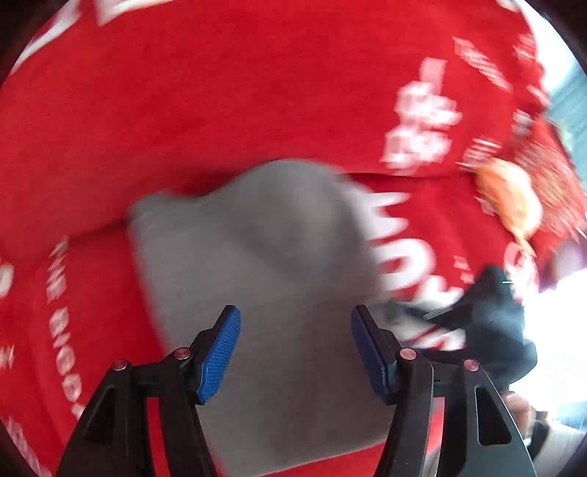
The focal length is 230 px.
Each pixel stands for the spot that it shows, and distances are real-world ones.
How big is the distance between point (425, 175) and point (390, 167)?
13.3 centimetres

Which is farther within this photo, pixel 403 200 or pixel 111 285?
pixel 403 200

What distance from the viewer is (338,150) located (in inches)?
10.90

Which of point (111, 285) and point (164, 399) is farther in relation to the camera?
point (111, 285)

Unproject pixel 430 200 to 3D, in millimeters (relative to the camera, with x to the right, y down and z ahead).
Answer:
(283, -103, 411)

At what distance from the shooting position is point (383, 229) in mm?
350

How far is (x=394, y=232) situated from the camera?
1.161ft

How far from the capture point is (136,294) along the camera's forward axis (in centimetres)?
22.8

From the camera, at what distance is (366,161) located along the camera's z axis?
313 mm

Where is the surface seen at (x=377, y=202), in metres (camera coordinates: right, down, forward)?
(0.138, -0.078, 0.363)

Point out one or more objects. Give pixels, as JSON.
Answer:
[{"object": "red blanket", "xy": [183, 110]}, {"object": "grey cloth", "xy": [257, 264]}]

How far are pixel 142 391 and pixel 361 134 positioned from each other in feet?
1.071

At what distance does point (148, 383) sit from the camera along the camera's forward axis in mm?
60

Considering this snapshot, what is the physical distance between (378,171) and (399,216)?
3.42 inches

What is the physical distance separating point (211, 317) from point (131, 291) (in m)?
0.130

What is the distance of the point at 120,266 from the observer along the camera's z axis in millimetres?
236

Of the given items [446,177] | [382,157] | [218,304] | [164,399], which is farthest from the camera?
[446,177]

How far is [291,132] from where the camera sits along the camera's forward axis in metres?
0.231
